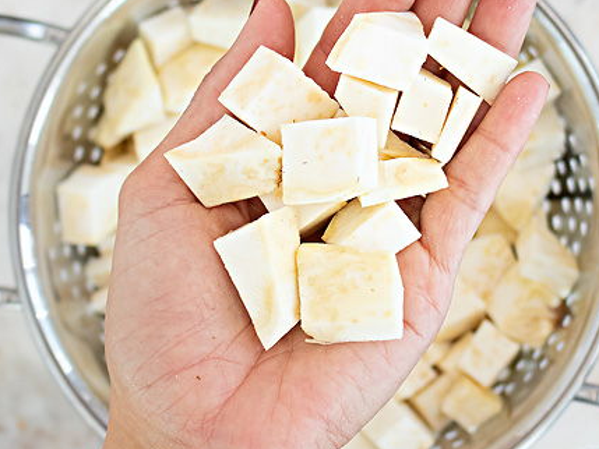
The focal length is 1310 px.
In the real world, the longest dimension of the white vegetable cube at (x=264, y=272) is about four centimetres.
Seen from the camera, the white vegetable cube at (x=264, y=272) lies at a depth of forty-two centimetres.
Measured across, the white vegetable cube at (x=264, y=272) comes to two centimetres.
